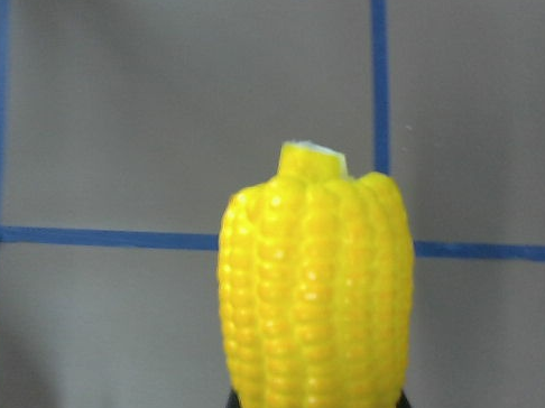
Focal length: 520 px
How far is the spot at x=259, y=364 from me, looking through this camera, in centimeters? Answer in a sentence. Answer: From the look of it, the spot at x=259, y=364 is 12.2 centimeters from the camera.
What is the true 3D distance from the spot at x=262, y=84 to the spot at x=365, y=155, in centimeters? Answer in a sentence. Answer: The Euclidean distance from the spot at x=262, y=84 to the spot at x=365, y=155 measures 7.7 centimeters.
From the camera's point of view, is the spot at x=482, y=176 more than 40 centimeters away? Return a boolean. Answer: false
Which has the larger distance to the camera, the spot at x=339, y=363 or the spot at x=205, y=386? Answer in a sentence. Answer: Of the spot at x=339, y=363 and the spot at x=205, y=386, the one farther from the camera is the spot at x=205, y=386.
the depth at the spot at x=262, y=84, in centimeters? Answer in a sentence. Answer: The camera is separated from the spot at x=262, y=84 by 32.8 centimeters.
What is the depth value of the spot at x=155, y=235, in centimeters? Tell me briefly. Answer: The camera depth at the spot at x=155, y=235 is 31.8 centimeters.
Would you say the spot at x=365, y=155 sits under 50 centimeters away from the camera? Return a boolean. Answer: true
